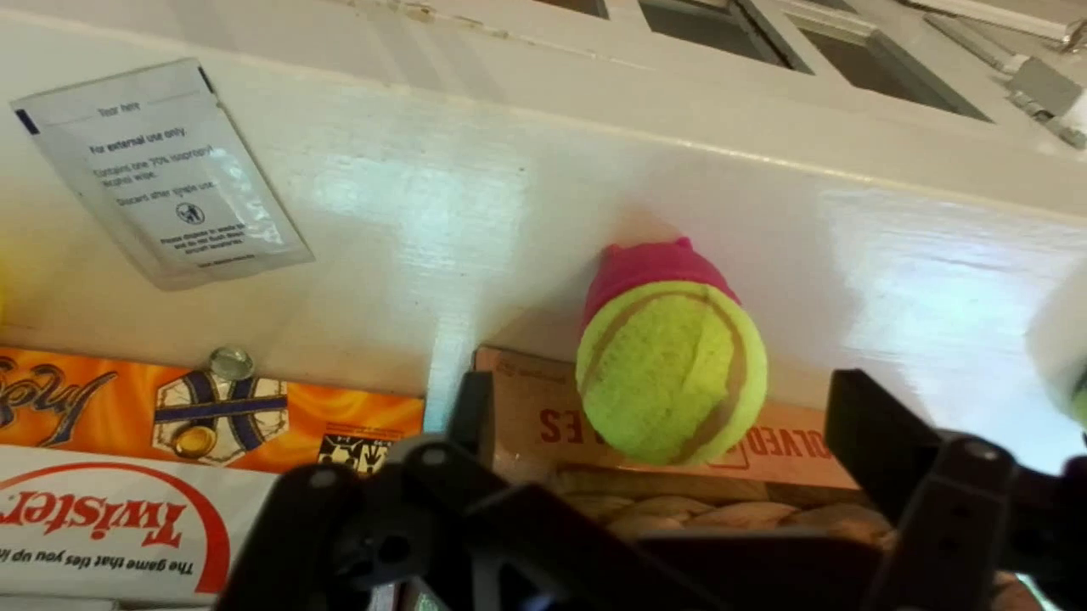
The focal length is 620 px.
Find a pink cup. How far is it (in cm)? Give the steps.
Position in the image: (654, 266)
Edge pixels: (589, 289), (716, 268)
Apparent span = √((716 - 589)² + (289 - 268)²) = 129 px
True span ≈ 4.5 cm
Depth = focal length · true span / apparent span = 620 · 4.5 / 129 = 21.6 cm
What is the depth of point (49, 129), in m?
0.197
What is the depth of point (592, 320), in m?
0.210
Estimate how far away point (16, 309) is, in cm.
24.7
